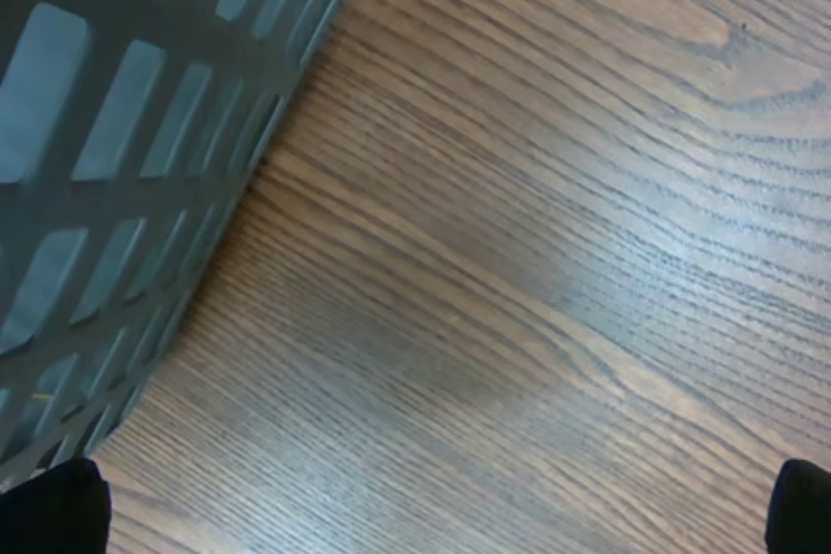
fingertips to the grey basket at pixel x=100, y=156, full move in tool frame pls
left by 6.0 centimeters; up by 4.1 centimeters; forward by 4.2 centimeters
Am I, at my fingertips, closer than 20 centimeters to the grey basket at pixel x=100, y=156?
yes
